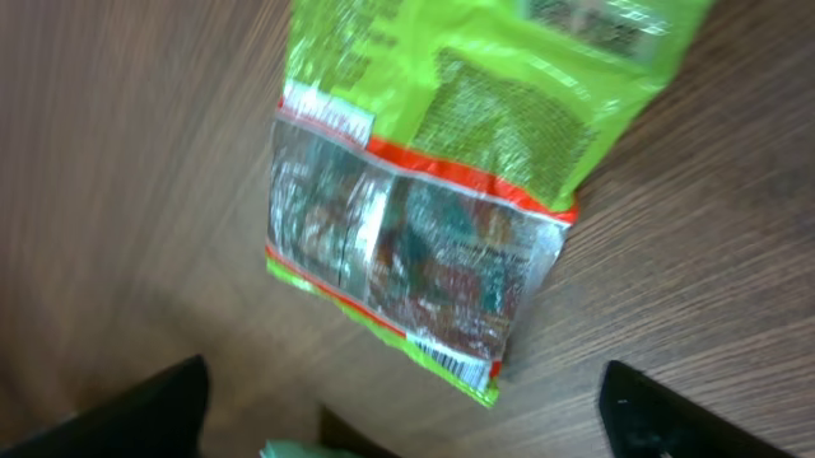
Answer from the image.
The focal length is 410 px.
Left of the end effector or right of it, where's the packet located at (462, 102)? Right, judging by the image.
how far in front of the tool tip is the packet located at (462, 102), along the approach
(in inches) Estimated 3.0 in.
In the gripper frame, what's the up/down move from the current aim to the packet located at (462, 102) in inches? That's 2.0 in up, gripper frame.
